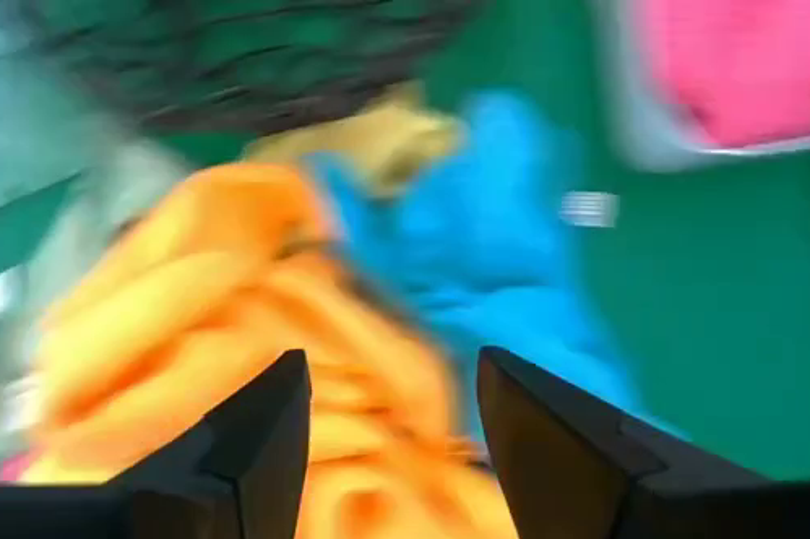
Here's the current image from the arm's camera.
Determine if the end effector, advanced 90 millimeters along its pointing direction, would still be short of the orange towel at column 229, row 310.
(a) Yes
(b) No
=> a
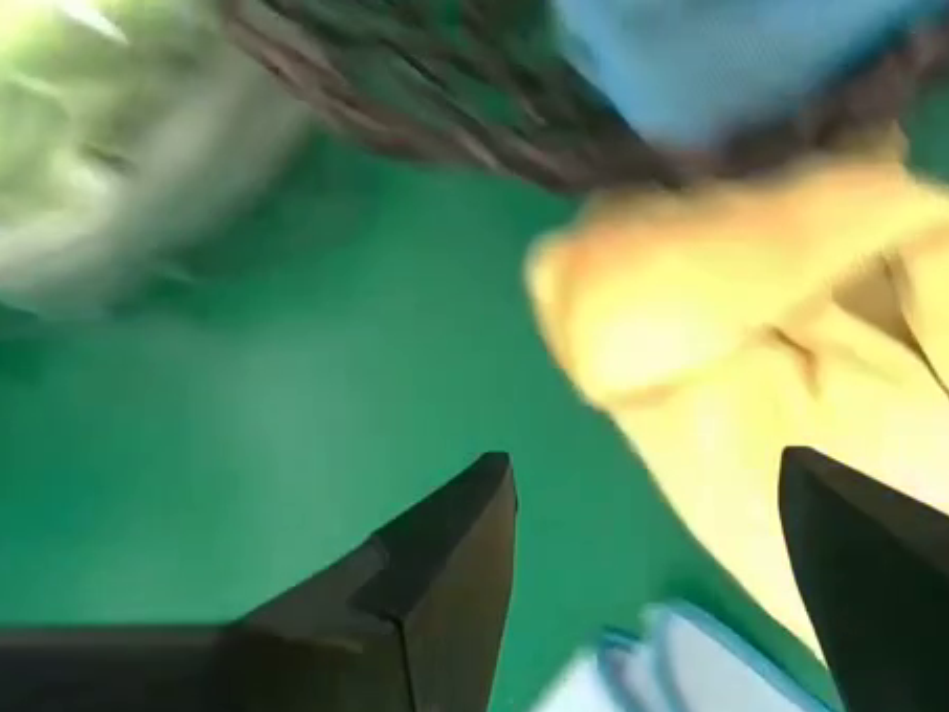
Determine if the end effector, advanced 300 millimeters along its pointing direction, would still be short of the yellow towel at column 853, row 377.
(a) Yes
(b) No
=> b
